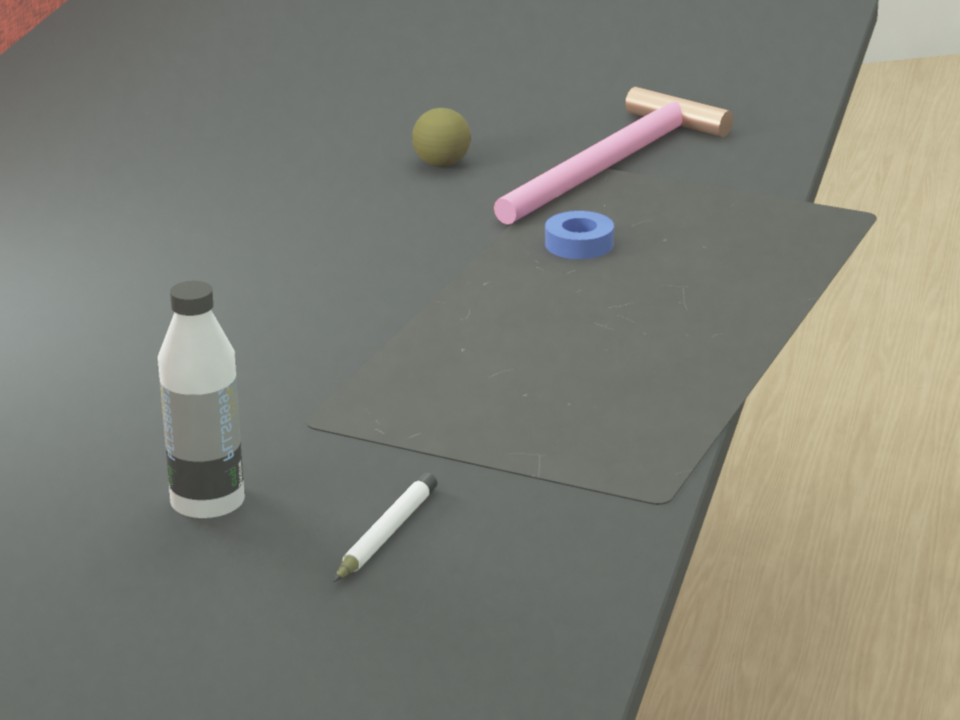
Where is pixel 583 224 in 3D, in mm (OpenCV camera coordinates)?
(93, -122, 2150)

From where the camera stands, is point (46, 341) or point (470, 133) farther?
point (470, 133)

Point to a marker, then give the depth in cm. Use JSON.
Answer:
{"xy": [386, 525], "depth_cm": 170.5}

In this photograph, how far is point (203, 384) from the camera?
1.691m

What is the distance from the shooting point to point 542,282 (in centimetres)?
207.5

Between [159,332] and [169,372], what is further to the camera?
[159,332]

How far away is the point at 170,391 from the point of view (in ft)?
5.575

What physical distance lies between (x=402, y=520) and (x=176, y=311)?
22.2 centimetres

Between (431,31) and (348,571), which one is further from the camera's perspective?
(431,31)

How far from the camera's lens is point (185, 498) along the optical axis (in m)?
1.738

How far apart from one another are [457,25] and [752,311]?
2.491 ft

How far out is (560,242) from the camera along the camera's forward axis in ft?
6.937

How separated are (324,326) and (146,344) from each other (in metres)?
0.150

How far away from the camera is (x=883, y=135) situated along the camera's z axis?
4.266 metres

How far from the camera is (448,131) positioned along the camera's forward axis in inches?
89.33

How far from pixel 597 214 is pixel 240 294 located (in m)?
0.335

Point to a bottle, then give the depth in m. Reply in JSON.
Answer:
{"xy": [200, 407], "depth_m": 1.699}

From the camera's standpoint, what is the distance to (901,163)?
415.4 centimetres

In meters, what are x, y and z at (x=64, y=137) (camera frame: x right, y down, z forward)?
(-0.416, -0.223, 2.383)
